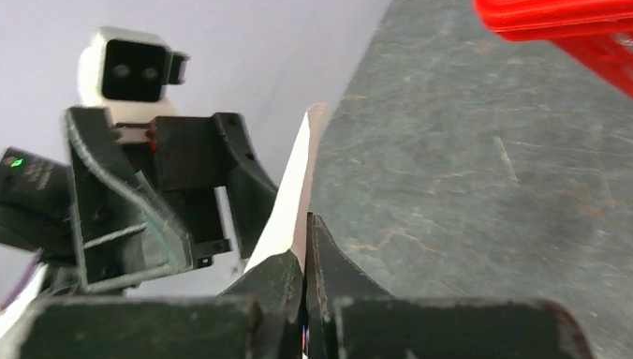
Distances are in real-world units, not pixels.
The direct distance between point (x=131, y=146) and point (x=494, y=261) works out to 0.358 metres.
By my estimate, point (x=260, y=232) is 0.233 metres from the camera.
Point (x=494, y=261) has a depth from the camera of 0.416 metres.
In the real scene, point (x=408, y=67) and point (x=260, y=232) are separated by 0.477 metres, point to point.
